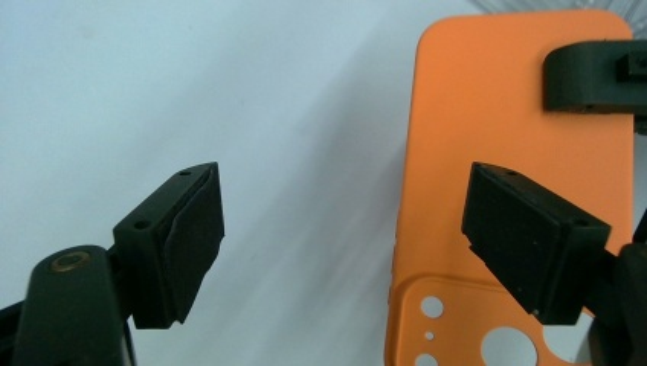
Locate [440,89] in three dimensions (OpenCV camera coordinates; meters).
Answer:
(0.047, -0.037, 0.130)

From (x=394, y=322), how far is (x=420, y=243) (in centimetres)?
3.1

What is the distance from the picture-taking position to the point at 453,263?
0.386 ft

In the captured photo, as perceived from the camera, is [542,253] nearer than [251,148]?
Yes

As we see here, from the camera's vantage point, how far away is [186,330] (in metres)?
0.174

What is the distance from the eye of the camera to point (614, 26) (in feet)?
0.391

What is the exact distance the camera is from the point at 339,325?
0.613 feet

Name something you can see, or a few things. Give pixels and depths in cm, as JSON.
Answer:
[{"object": "case", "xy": [504, 115], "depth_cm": 12.2}]

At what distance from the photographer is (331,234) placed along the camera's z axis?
19.5 cm

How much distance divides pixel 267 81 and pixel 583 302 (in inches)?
7.17

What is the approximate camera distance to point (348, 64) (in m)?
0.213

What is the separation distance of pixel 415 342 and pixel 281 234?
0.312 feet

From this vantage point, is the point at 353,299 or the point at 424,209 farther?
the point at 353,299

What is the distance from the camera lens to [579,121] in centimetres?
11.5

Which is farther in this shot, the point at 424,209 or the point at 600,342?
the point at 424,209

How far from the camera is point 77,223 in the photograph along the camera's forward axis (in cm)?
17.3

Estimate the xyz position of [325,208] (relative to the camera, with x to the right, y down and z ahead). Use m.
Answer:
(0.002, 0.015, 0.196)

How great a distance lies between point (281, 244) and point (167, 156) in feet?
0.268
